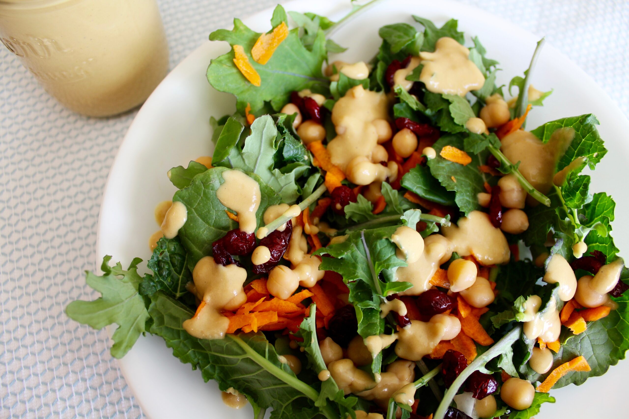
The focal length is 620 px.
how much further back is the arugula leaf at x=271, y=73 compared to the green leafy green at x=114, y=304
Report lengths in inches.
The arugula leaf at x=271, y=73 is farther from the camera than the green leafy green at x=114, y=304 by 2.0 inches.
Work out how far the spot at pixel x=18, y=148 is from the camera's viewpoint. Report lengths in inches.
The distance between the camera and the spot at pixel x=18, y=148 comes out to 11.6 inches.
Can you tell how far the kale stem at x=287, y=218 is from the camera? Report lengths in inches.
Seen from the camera, the kale stem at x=287, y=218 lies at a depth of 8.7 inches.
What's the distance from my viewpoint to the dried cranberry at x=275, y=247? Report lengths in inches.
The camera is separated from the dried cranberry at x=275, y=247 by 8.7 inches.
